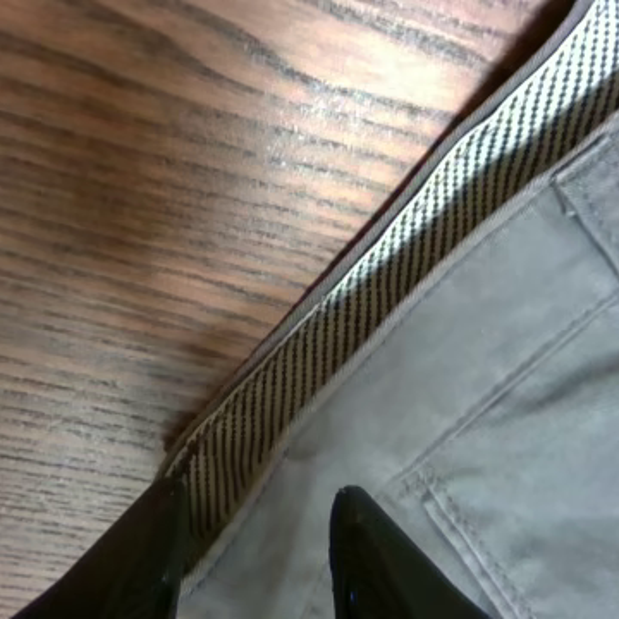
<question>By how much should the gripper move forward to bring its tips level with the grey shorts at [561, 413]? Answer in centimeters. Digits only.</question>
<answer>3.0</answer>
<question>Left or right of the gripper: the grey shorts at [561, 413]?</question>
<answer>right</answer>
